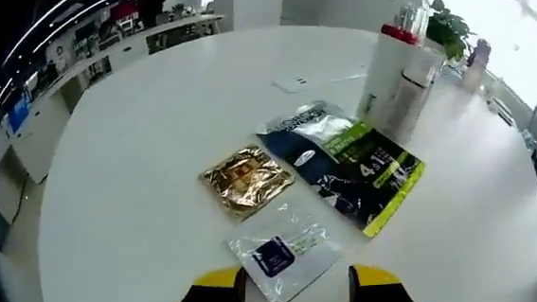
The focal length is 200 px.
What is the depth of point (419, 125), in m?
0.260
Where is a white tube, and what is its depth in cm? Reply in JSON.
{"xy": [420, 80], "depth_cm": 15.6}
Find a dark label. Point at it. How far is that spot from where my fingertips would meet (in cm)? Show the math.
Where the fingertips would meet: pixel (290, 253), depth ≈ 12.4 cm
Dark label: pixel (283, 255), depth ≈ 13.1 cm
Ahead = object depth − fingertip depth = 13.1 − 12.4 = 0.7 cm
Right of the fingertips ≈ -0.5 cm
Down from the fingertips ≈ 0.4 cm
Straight-line distance = √(ahead² + right² + down²) = √(0.7² + (-0.5)² + 0.4²) = 0.9 cm
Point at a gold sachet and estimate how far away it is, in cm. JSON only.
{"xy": [247, 180], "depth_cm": 16.7}
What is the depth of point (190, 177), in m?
0.165
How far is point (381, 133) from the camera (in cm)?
21.4
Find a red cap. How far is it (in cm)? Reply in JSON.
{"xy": [399, 34], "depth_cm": 14.1}
